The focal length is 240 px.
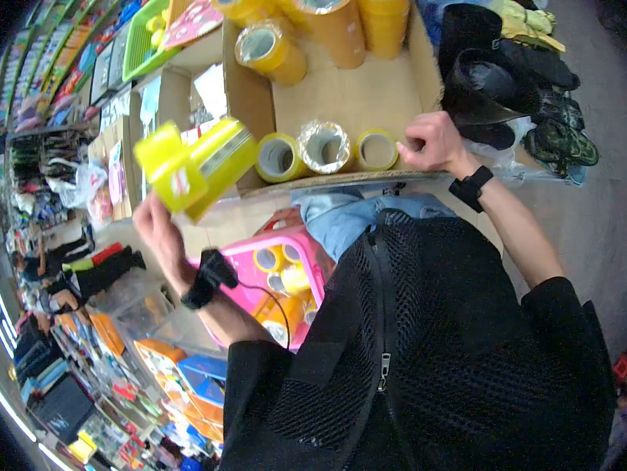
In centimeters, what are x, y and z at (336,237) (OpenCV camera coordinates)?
(5.3, 0.5, 56.7)

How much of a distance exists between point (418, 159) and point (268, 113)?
0.40m

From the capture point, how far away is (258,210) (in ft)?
4.66

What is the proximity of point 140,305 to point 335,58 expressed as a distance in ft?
7.29

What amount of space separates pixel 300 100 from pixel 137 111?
23.88 inches

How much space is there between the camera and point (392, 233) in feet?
1.04

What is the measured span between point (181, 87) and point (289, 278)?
72.7cm

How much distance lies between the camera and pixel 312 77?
1.686 ft

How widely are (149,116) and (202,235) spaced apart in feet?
3.76

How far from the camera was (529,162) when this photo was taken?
1.315 feet

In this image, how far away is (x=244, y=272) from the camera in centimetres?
103.8

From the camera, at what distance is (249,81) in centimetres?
45.2

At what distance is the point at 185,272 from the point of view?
0.906 ft

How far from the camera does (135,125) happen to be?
61.0 cm

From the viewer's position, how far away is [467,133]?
408 mm

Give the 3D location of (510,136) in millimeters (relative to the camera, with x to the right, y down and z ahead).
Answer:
(463, -235, 395)

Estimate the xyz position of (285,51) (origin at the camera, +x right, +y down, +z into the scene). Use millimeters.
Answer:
(-74, -453, 471)
